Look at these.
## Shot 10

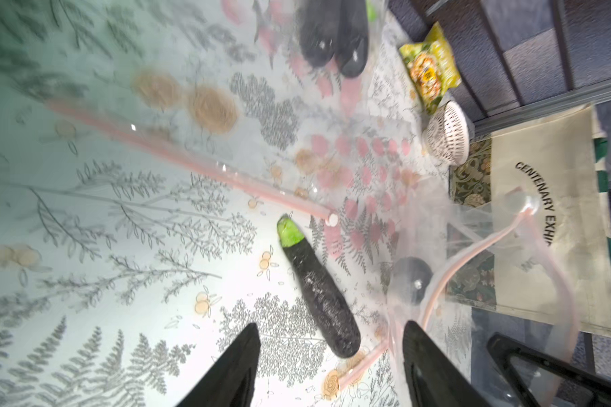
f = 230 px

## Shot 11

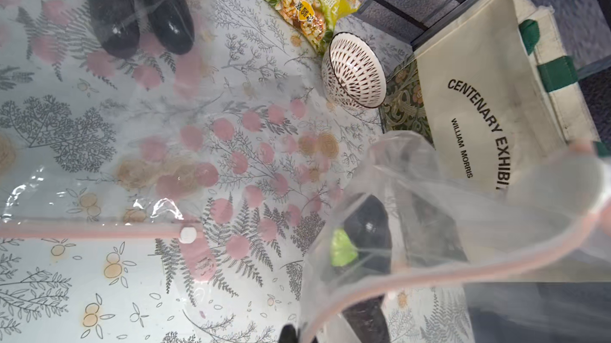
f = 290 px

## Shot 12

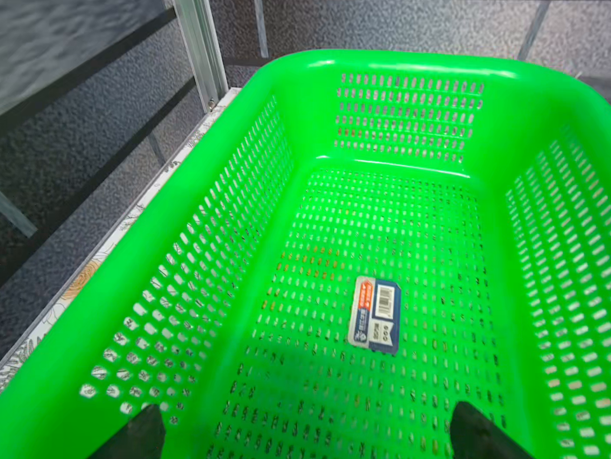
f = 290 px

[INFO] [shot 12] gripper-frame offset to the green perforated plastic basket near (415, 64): 9.9cm to the right, 10.8cm up, 23.8cm forward.
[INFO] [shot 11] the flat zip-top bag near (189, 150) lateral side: Left.
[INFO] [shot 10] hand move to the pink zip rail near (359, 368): 4.2cm to the right, 23.1cm down, 11.4cm forward.
